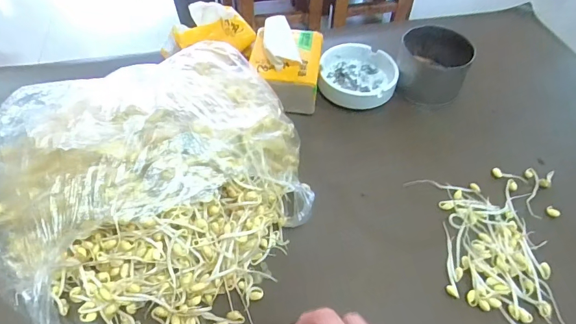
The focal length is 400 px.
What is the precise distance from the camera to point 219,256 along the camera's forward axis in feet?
1.096

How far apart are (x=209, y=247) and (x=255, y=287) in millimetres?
55

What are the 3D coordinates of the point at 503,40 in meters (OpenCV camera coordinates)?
(0.396, -0.223, 0.733)

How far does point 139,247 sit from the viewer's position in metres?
0.328

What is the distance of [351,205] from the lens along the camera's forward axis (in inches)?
16.41

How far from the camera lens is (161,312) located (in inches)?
12.71

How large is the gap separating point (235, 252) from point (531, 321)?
9.98 inches

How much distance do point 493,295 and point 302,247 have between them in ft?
0.613

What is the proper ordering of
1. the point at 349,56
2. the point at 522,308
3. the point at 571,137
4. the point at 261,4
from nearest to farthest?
the point at 522,308 < the point at 349,56 < the point at 571,137 < the point at 261,4

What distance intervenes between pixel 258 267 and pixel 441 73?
323mm

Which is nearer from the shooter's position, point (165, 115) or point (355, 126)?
point (165, 115)

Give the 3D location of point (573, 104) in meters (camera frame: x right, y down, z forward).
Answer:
(0.465, -0.094, 0.646)

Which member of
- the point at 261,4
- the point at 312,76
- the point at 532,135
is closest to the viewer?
the point at 312,76

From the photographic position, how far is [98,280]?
1.105 ft

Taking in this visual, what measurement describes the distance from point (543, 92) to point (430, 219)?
1.541ft

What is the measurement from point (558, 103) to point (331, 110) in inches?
17.53

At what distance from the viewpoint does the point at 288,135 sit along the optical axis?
397mm

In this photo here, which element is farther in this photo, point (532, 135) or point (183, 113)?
point (532, 135)

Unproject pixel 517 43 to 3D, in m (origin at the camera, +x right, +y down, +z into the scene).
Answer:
(0.415, -0.213, 0.717)

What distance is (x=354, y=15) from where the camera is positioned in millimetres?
2062

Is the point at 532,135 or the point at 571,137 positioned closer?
the point at 571,137

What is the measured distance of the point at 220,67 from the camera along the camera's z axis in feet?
1.312

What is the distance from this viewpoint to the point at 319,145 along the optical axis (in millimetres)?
485
